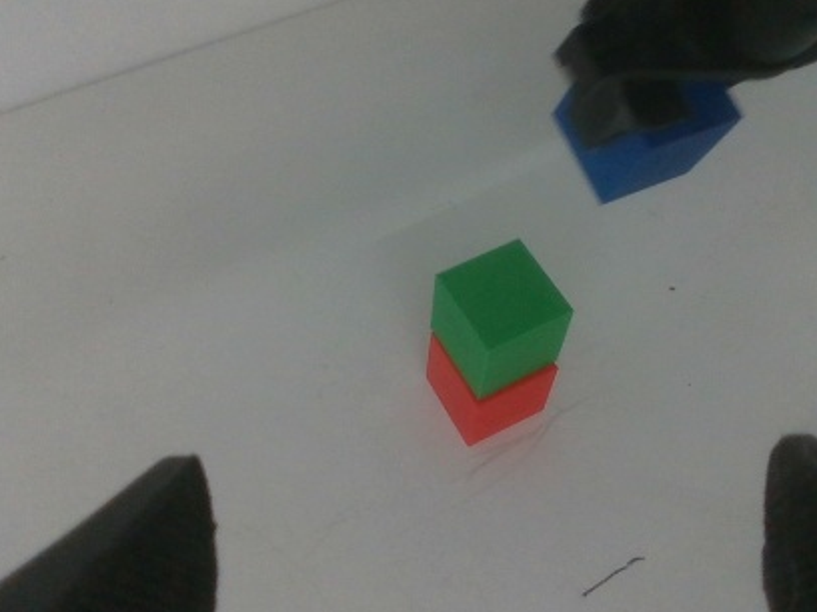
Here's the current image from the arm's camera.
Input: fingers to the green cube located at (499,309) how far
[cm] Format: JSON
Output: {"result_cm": 31.6}
